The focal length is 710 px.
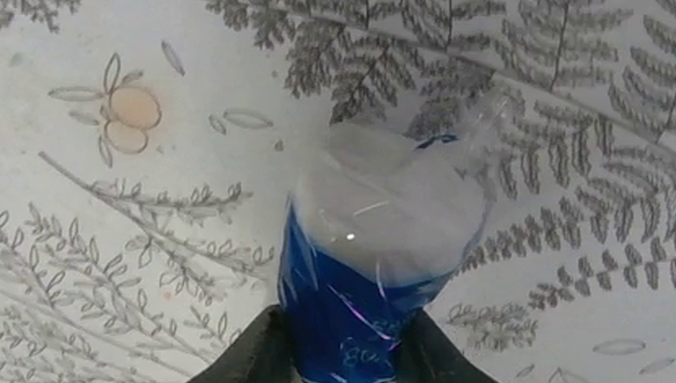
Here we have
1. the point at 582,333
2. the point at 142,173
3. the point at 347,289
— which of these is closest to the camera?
the point at 347,289

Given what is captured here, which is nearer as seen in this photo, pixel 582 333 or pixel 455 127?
pixel 455 127

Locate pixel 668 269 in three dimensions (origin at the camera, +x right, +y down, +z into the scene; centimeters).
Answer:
(7.5, 1.8, 15.7)

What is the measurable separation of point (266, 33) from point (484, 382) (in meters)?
0.071

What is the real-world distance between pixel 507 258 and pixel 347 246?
5.7cm

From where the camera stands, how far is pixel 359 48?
0.420ft

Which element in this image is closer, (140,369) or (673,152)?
(673,152)

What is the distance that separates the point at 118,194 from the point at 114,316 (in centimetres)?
4.2

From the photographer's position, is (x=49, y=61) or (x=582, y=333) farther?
(x=582, y=333)

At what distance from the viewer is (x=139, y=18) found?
127 millimetres

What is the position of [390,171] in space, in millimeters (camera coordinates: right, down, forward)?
(9, -3, 117)

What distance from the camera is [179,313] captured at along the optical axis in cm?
17.6

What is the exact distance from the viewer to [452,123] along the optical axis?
0.448 ft

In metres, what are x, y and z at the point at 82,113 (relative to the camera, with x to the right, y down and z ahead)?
(-0.050, -0.015, 0.140)

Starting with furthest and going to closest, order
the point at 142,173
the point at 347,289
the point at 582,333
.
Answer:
the point at 582,333 > the point at 142,173 > the point at 347,289

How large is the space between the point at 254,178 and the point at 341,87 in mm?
29

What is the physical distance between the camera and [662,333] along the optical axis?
171 mm

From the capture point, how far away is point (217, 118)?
0.139 m

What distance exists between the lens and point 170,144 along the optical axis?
14.4 centimetres

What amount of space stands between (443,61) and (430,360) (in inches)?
2.15

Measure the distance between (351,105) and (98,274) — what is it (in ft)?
0.255

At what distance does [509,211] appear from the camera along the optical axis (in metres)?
0.149

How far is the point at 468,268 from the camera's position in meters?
0.160
